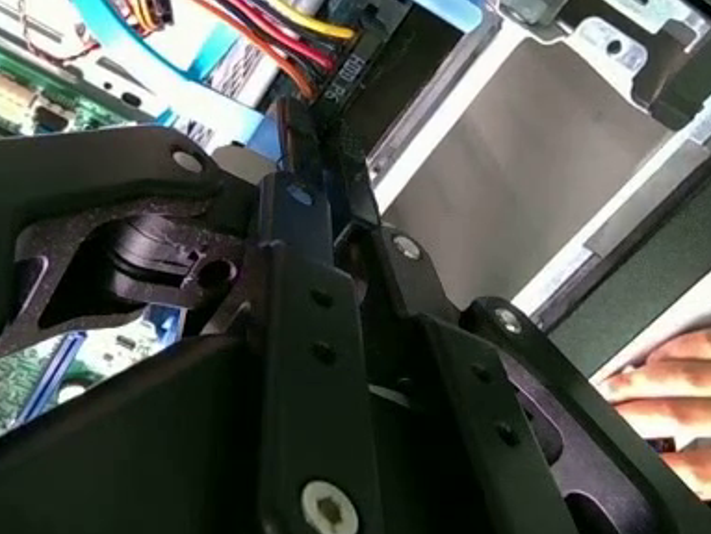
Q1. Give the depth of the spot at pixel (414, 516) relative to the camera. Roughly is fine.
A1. Around 3in

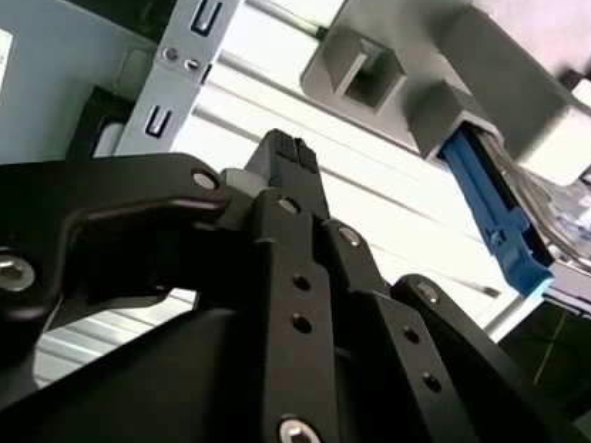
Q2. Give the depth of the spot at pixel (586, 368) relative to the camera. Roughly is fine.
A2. Around 70in

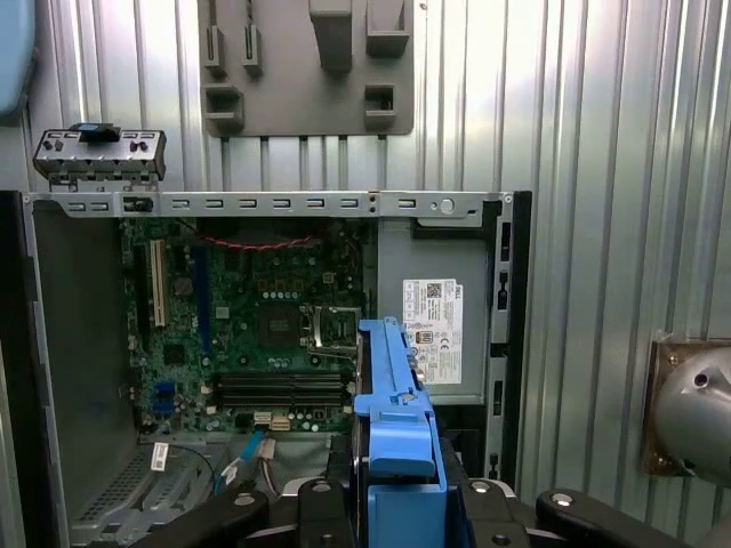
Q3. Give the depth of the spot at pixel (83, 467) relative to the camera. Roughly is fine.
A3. Around 15in

